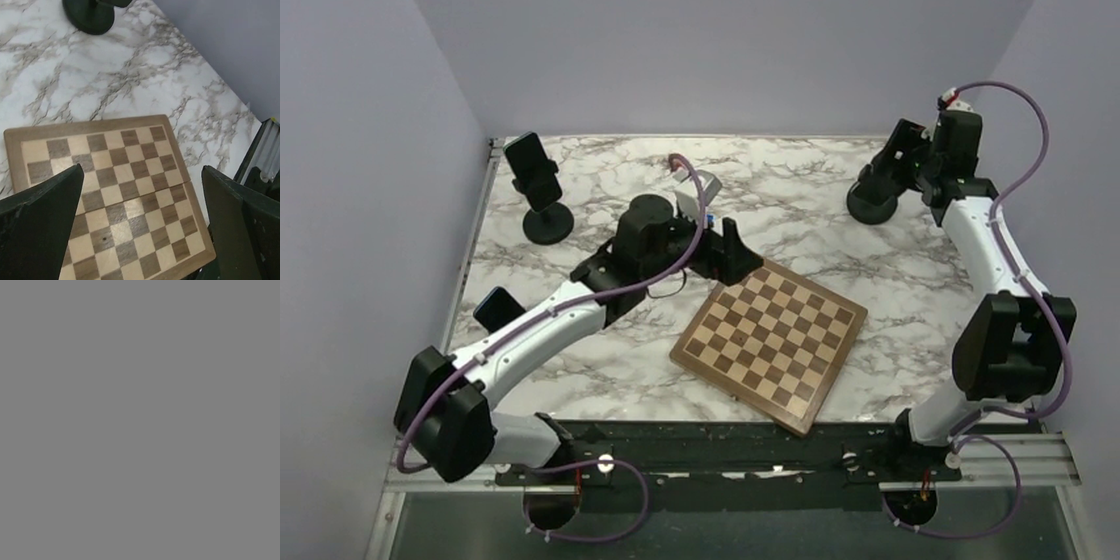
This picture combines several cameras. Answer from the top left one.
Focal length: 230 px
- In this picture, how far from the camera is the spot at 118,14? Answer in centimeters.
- About 55.6 cm.
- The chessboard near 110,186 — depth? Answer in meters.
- Depth: 0.364 m.
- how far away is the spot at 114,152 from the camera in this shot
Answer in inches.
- 15.3 in, roughly.
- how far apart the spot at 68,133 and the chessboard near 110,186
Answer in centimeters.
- Close to 10.8 cm.
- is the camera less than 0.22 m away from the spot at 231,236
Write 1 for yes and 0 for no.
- 1
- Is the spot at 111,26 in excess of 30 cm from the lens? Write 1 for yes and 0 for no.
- 1
